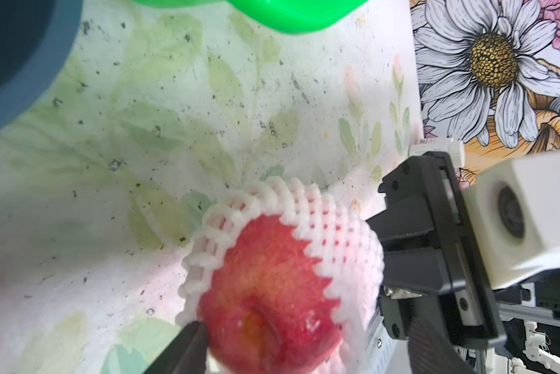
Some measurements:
Prompt: Does the red apple located at (266, 308) measure less than 1.2 inches from side to side?
Response: No.

Prompt: Need depth of the red apple located at (266, 308) from the camera. Report lengths in inches.
Response: 3.8

